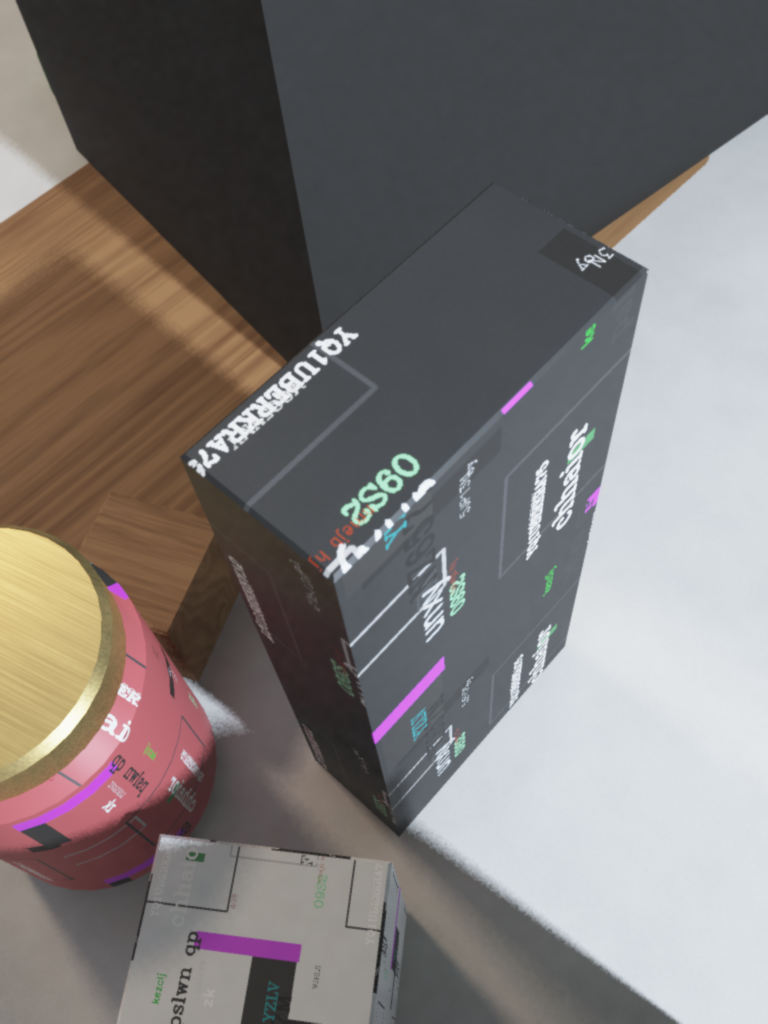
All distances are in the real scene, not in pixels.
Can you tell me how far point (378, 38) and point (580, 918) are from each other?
0.835ft

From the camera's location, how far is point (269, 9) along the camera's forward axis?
0.813ft

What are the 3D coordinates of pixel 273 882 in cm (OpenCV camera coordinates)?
(-2.6, 8.6, 23.9)

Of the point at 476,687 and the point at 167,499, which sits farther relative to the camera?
the point at 167,499

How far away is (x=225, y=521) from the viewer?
0.181 m

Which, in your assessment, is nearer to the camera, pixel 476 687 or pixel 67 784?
pixel 67 784

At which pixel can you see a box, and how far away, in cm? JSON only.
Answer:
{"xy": [427, 492], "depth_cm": 16.5}

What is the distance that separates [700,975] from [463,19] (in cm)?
28.0

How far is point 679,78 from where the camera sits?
1.277ft

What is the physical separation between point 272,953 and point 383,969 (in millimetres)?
27

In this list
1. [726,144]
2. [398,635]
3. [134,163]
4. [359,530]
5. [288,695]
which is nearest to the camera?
[359,530]

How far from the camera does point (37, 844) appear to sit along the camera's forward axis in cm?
25.3

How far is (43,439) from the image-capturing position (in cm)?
39.6

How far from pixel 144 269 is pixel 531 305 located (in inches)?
11.56

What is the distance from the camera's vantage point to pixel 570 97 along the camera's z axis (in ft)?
1.155

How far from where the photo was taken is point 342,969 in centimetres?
22.8

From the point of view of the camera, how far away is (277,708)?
1.104 feet

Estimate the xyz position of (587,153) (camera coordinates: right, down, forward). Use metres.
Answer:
(0.076, -0.134, 0.383)
